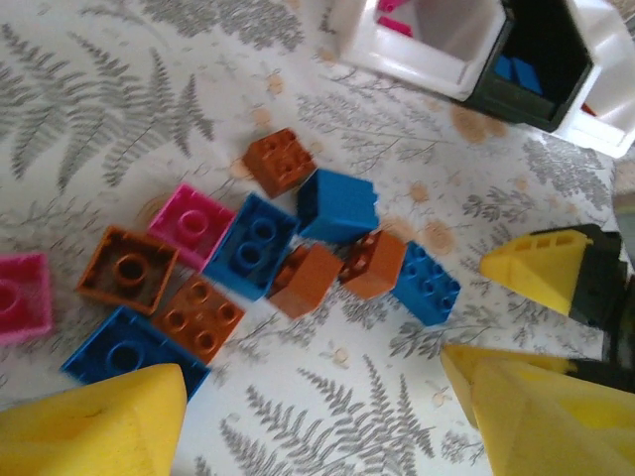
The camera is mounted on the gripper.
To line the orange brick at (308, 273) up vertically with the pink brick at (192, 222) in the picture, must the orange brick at (308, 273) slide to the right?
Answer:
No.
To help a person at the camera spot the pink brick at (192, 222), should I tell them it's right or left of the orange brick at (308, 273)?
Answer:
Left.
